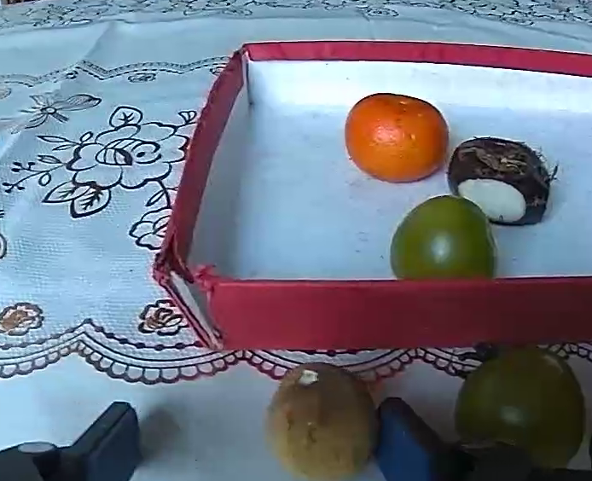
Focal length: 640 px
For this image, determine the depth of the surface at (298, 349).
0.186 meters
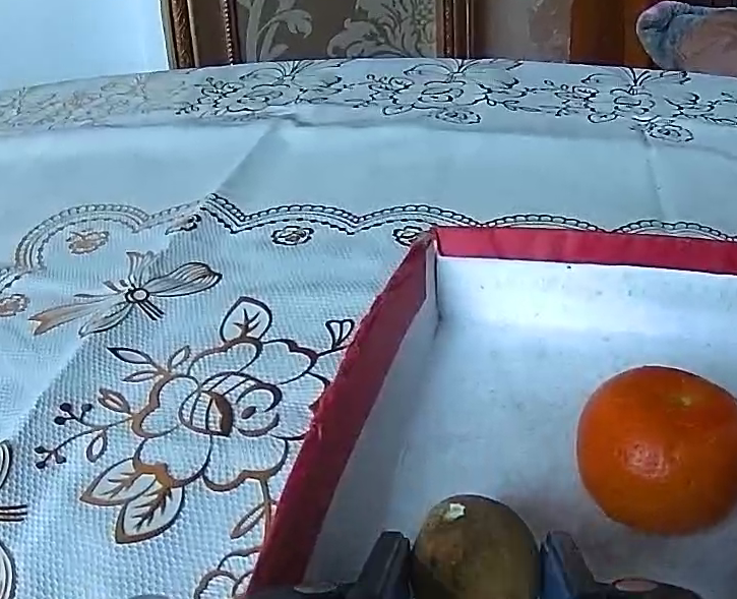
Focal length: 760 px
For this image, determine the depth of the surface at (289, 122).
0.425 meters
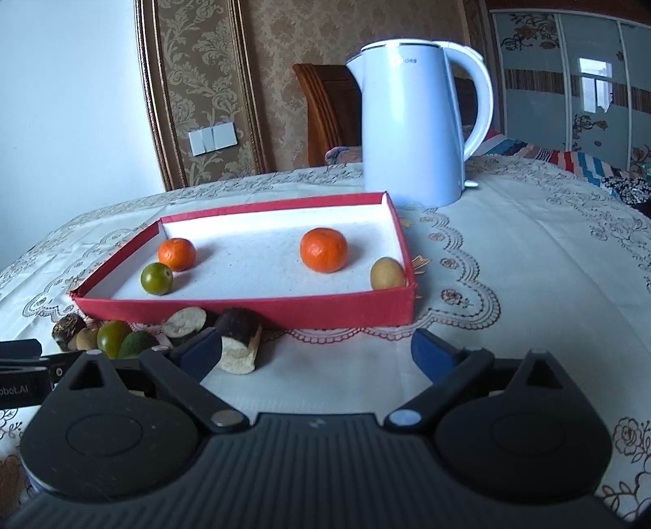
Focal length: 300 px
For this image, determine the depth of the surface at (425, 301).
0.218 meters
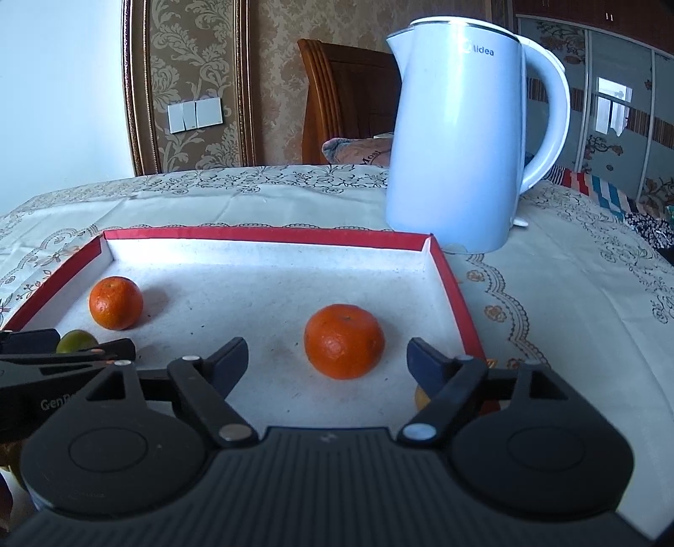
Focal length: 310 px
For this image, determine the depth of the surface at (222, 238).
0.254 meters
